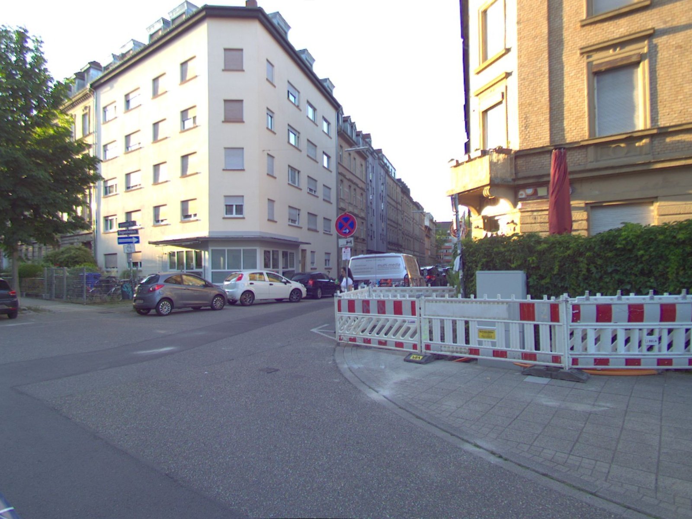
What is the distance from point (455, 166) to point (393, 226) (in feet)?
179

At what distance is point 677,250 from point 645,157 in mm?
7480

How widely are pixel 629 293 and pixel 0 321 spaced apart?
57.6 feet

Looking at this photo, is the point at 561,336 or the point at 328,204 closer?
the point at 561,336

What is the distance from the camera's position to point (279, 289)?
62.9ft

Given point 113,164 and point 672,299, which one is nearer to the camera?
point 672,299

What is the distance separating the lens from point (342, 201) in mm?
42008

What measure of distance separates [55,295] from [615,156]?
2461cm

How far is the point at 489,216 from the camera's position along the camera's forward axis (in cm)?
1622

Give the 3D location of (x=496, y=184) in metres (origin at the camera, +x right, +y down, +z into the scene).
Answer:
(4.84, -2.35, 14.39)

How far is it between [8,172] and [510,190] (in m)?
18.8

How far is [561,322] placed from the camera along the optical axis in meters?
6.22

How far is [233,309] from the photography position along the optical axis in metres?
17.3

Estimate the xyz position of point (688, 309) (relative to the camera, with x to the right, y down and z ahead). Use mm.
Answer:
(4489, 642, 6076)

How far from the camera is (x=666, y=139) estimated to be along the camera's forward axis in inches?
488

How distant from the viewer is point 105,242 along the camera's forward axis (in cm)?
3261

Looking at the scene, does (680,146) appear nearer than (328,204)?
Yes

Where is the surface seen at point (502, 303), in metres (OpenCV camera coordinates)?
(2.33, 0.65, 6.69)

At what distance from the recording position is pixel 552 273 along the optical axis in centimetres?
746

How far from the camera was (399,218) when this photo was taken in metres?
76.4

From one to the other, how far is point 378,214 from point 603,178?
46.2 m

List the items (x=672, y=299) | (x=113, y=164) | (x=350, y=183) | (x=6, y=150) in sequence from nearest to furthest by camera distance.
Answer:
(x=672, y=299) < (x=6, y=150) < (x=113, y=164) < (x=350, y=183)

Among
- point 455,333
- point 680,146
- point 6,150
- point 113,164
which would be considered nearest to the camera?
point 455,333
